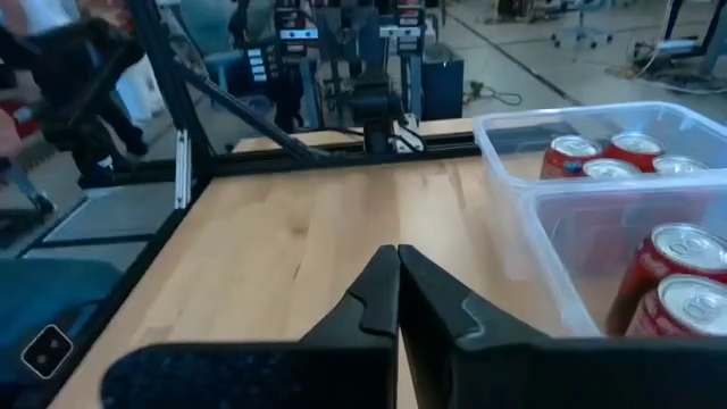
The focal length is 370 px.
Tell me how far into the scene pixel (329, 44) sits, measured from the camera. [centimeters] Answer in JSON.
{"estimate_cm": 46.4}
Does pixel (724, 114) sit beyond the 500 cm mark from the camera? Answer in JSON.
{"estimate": false}
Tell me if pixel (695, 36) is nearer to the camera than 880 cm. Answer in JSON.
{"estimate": true}
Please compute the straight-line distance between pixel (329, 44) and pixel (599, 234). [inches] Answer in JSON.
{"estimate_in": 15.3}
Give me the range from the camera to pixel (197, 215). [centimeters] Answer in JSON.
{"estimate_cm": 64.6}
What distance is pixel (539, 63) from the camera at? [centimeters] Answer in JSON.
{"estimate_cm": 375.3}
